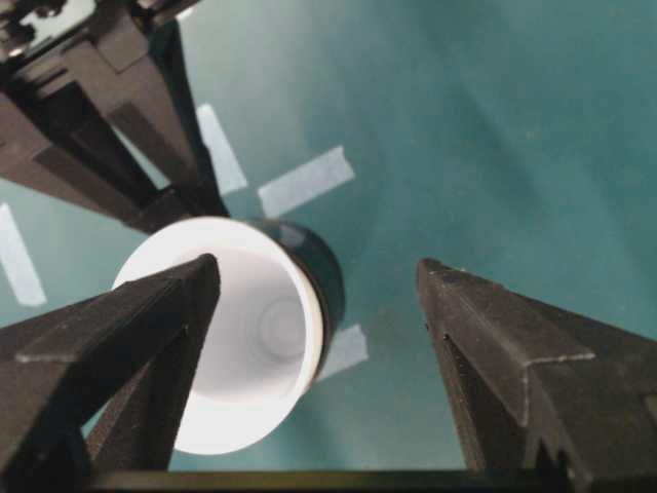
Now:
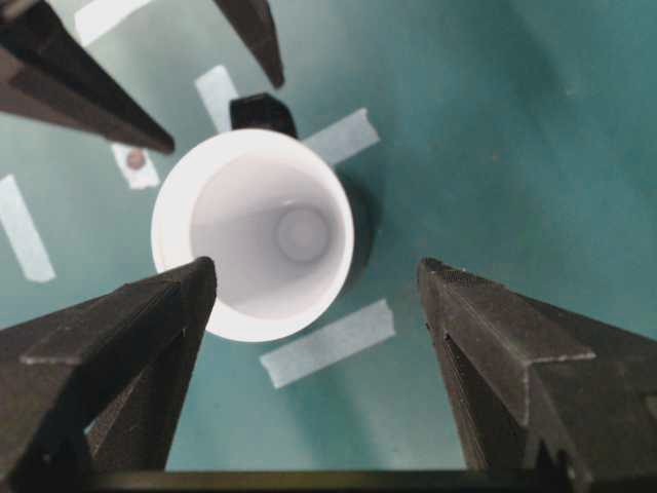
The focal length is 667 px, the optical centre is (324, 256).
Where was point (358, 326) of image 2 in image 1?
[334, 350]
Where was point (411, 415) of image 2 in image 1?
[382, 435]
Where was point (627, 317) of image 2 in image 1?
hidden
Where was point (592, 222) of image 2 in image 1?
[551, 254]
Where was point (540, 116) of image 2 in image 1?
[502, 156]
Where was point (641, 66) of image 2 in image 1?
[593, 111]
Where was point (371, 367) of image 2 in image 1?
[345, 389]
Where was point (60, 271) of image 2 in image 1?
[50, 297]
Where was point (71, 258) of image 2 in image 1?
[62, 284]
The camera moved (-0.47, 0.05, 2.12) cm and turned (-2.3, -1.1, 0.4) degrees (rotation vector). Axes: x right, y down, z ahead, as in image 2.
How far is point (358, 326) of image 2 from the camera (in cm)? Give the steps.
In image 1: (334, 350)
Lens distortion: small
With the camera's turn undone = (334, 350) rotated by (2.3, 1.1, -0.4) degrees = (347, 323)
Shift in x = 347 - 358 = -11 px
Pixels from centre = 347 - 324 = 23 px
Depth = (focal length × move right - pixels from centre × move ahead) / shift = (667 × (-0.47) - 23 × 2.12) / (-11) = (-313.49 - 48.76) / (-11) = -362.25 / (-11) = 32.9 cm
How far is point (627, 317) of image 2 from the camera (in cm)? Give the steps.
In image 1: hidden, so can't triangulate
Depth ≈ 29.9 cm
